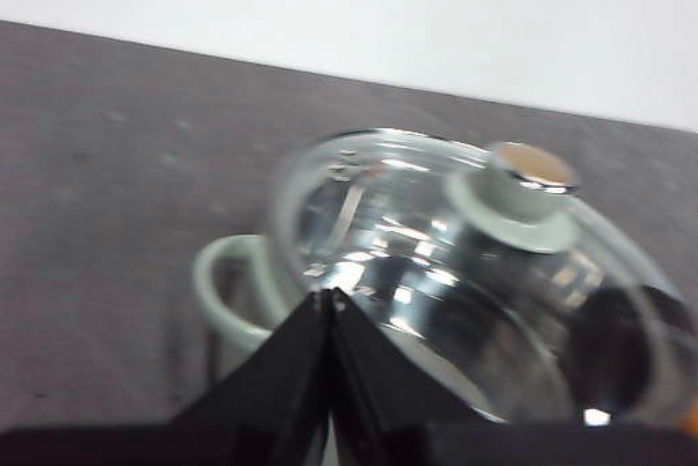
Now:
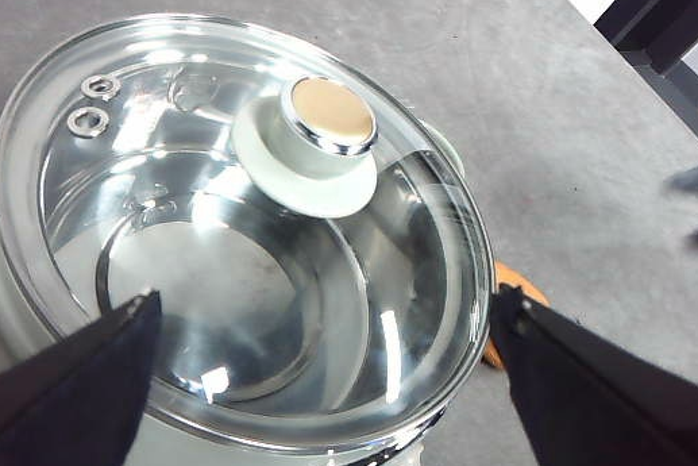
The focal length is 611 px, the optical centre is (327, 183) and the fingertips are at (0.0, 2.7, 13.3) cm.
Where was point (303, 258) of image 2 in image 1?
[493, 359]
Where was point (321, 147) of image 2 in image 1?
[527, 184]
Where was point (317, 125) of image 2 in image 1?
[523, 172]
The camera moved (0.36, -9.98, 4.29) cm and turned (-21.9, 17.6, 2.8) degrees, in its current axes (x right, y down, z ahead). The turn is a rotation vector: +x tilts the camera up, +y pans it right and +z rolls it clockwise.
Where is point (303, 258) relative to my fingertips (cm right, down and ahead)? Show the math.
Same point in image 1: (493, 359)
Lens distortion: small
With the camera's turn undone = (493, 359) rotated by (21.9, -17.6, -2.8) degrees = (299, 114)
Shift in y = 114 - 258 = -144 px
Pixels from centre = 114 - 183 = -69 px
Depth = (focal length * move down - pixels from centre * move ahead) / shift = (611 * (-9.98) - (-69) * 4.29) / (-144) = (-6097.78 - (-296.01)) / (-144) = -5801.77 / (-144) = 40.3 cm
Right of the camera = (x - centre x) * depth / focal length = (303 - 327) * 40.3 / 611 = -1.6 cm
Down from the camera = (y - centre y) * depth / focal length = (258 - 183) * 40.3 / 611 = 4.9 cm
Offset = (right, down, depth) - fingertips = (-1.6, 4.9, 40.3) - (0.0, 2.7, 13.3) = (-1.6, 2.2, 27.0) cm
Is that point where the fingertips would close? no
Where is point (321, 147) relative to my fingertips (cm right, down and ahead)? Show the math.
Same point in image 1: (527, 184)
Lens distortion: small
With the camera's turn undone = (527, 184) rotated by (21.9, -17.6, -2.8) degrees = (332, -62)
Shift in y = -62 - 147 = -209 px
Pixels from centre = -62 - 183 = -245 px
Depth = (focal length * move down - pixels from centre * move ahead) / shift = (611 * (-9.98) - (-245) * 4.29) / (-209) = (-6097.78 - (-1051.05)) / (-209) = -5046.73 / (-209) = 24.1 cm
Right of the camera = (x - centre x) * depth / focal length = (321 - 327) * 24.1 / 611 = -0.2 cm
Down from the camera = (y - centre y) * depth / focal length = (147 - 183) * 24.1 / 611 = -1.4 cm
Offset = (right, down, depth) - fingertips = (-0.2, -1.4, 24.1) - (0.0, 2.7, 13.3) = (-0.2, -4.1, 10.8) cm
Is that point where the fingertips would close? no
